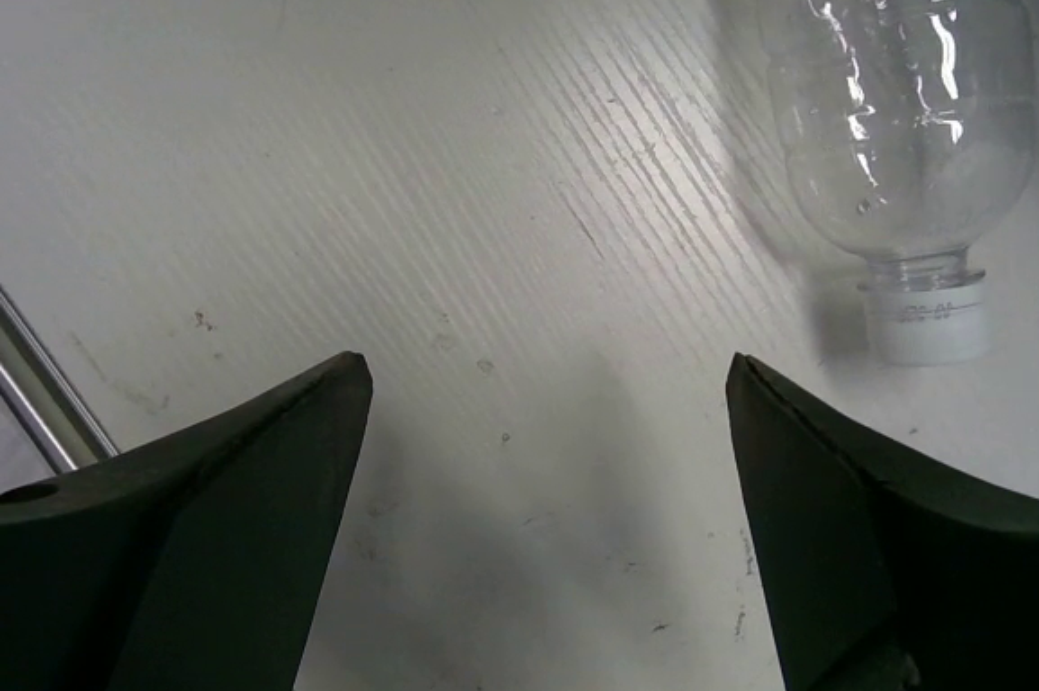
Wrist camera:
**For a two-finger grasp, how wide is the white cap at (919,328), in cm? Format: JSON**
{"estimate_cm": 1.9}

